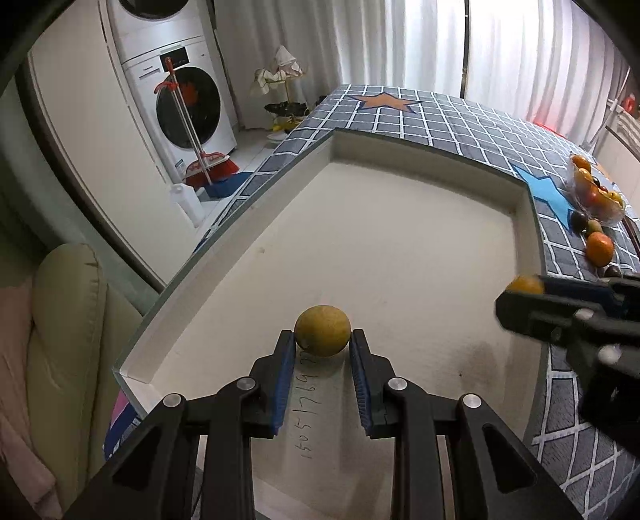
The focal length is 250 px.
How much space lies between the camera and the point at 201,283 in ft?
0.481

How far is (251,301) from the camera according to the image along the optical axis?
0.510ft

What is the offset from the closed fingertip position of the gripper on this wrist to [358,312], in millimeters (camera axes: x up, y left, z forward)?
(12, -22, 14)

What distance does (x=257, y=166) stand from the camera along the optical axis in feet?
4.310

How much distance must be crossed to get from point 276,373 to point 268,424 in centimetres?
2.2

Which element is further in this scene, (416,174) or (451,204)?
(416,174)

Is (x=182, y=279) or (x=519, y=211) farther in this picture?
(x=519, y=211)

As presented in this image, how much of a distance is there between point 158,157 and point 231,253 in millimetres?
1212

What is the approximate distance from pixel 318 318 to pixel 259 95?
59.72 inches

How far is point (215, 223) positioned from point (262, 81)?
4.332 ft

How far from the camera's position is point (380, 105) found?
36.7 cm

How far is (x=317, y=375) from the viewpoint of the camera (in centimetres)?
12.5

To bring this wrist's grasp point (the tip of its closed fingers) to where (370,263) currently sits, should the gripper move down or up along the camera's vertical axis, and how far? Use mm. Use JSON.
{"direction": "up", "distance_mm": 41}

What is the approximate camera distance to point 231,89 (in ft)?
4.653

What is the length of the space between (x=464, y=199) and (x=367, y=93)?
0.393 meters

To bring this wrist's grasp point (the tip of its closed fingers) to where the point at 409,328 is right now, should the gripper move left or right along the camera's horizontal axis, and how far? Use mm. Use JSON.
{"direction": "right", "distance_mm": 51}

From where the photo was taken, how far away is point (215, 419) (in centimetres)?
5.8

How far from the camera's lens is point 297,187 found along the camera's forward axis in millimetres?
212

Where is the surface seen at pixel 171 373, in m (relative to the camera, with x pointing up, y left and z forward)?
(-0.064, 0.097, 0.127)

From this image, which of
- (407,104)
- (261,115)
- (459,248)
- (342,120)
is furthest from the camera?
(261,115)

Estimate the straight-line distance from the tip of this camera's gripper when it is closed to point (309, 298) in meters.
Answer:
0.031

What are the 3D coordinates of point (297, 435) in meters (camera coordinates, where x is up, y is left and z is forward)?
(-0.082, 0.013, 0.106)

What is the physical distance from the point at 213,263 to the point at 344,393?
0.113 m

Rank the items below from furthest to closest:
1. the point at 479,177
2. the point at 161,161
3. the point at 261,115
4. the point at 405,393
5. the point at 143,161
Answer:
the point at 261,115 > the point at 161,161 > the point at 143,161 > the point at 479,177 > the point at 405,393

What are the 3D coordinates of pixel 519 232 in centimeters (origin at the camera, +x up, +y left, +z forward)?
(3.7, -17.3, 16.5)

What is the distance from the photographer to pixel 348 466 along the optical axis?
0.095m
